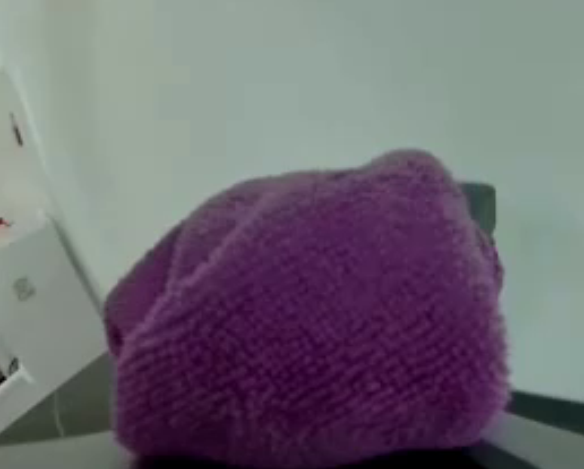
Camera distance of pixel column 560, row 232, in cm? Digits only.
15.2

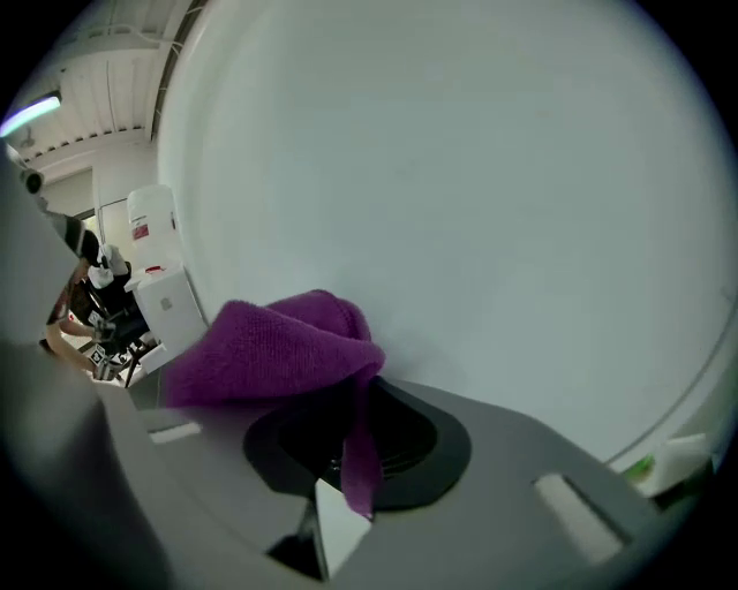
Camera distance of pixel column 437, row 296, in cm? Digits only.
11.5

